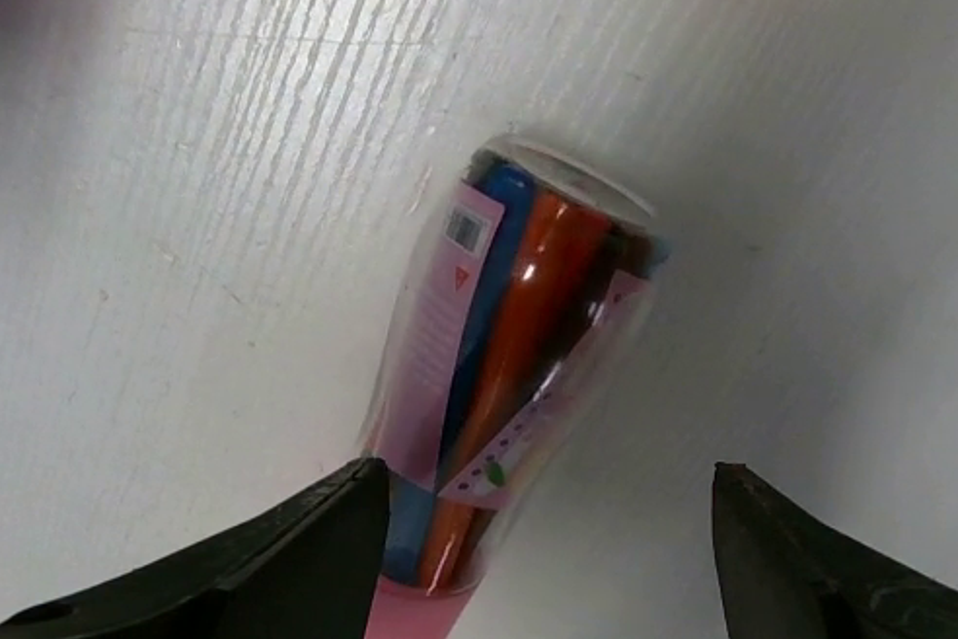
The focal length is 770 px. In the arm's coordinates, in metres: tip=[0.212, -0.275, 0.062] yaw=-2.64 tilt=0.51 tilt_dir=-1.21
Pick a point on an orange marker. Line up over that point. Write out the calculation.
Orange marker: pixel (563, 234)
Going straight down, the gripper lands at: (544, 462)
Gap right in the picture ≈ 0.003 m
Gap up in the picture ≈ 0.047 m
Picture right, in the arm's axes = (cos(yaw), sin(yaw)) = (cos(-2.64), sin(-2.64)) = (-0.877, -0.481)
Picture up, in the arm's axes = (-sin(yaw), cos(yaw)) = (0.481, -0.877)
Move = gap right × picture right + gap up × picture up = 0.003 × (-0.877, -0.481) + 0.047 × (0.481, -0.877) = (0.020, -0.043) m
Target = tip + move = (0.212, -0.275) + (0.020, -0.043) = (0.232, -0.318) m
Length of the move = √(0.020² + (-0.043)²) = 0.047 m
Lined up before the move (within 0.02 m)? 0.047 ≥ 0.02, so no
